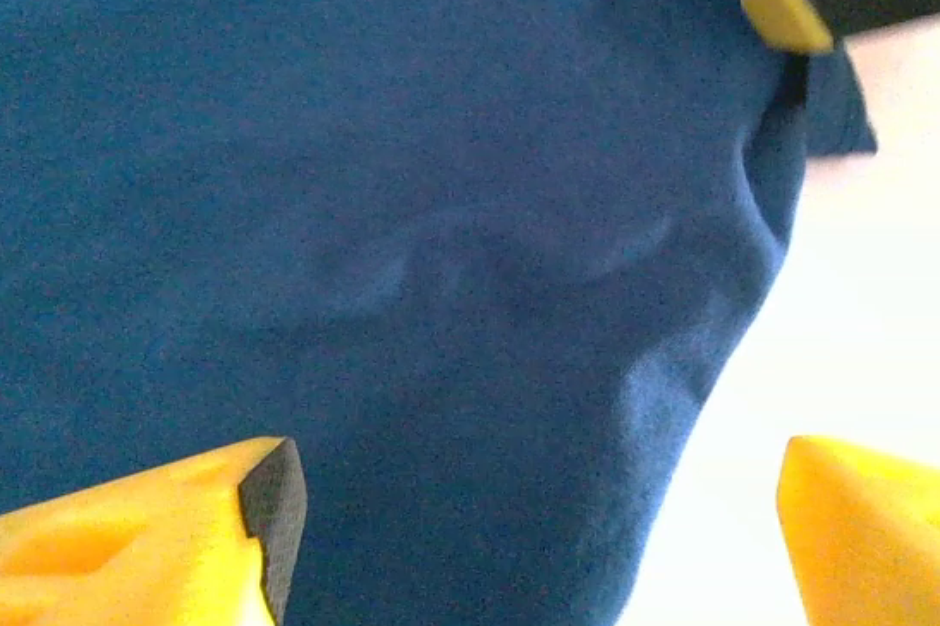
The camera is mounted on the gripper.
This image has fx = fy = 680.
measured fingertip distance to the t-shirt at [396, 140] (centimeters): 10.7
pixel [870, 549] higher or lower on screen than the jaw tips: lower
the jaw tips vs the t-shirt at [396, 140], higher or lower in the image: lower
